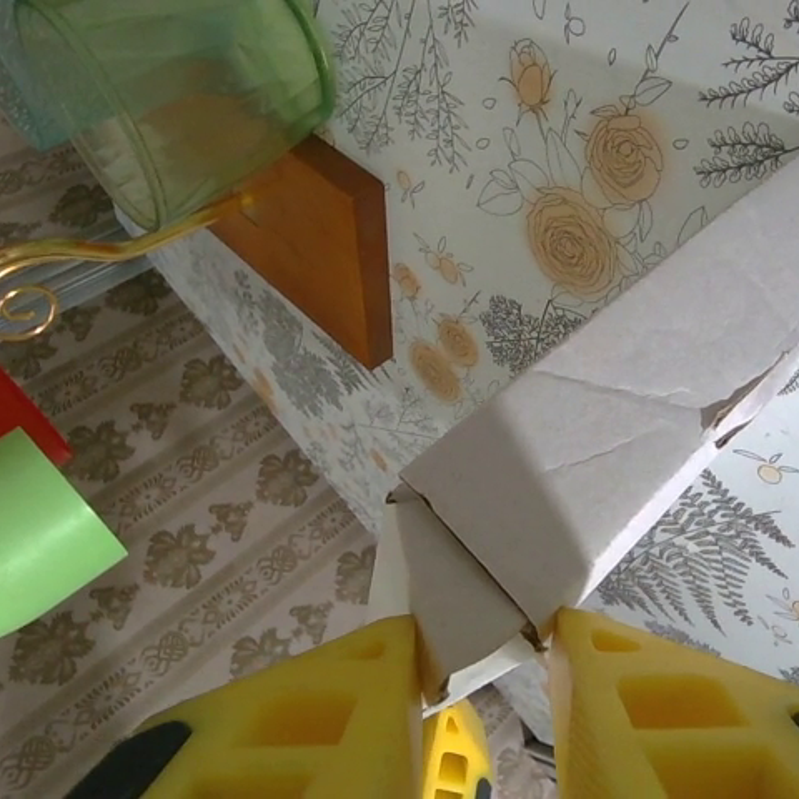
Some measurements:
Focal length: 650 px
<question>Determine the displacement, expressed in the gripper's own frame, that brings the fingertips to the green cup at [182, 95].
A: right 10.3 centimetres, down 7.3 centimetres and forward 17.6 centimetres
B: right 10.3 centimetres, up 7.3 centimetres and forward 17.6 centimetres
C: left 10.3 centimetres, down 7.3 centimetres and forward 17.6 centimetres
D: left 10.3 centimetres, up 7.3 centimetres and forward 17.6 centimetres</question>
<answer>D</answer>
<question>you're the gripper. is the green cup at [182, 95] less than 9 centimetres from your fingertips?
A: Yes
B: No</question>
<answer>B</answer>
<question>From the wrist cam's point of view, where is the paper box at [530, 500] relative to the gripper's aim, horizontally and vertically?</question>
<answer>right 0.6 centimetres and up 1.5 centimetres</answer>
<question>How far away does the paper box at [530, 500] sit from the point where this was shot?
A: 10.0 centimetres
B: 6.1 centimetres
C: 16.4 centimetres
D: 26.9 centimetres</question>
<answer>A</answer>
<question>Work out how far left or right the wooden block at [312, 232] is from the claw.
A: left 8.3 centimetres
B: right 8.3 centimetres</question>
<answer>A</answer>
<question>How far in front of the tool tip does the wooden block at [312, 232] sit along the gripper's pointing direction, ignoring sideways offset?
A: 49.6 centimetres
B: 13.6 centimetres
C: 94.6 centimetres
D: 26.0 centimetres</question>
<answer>D</answer>
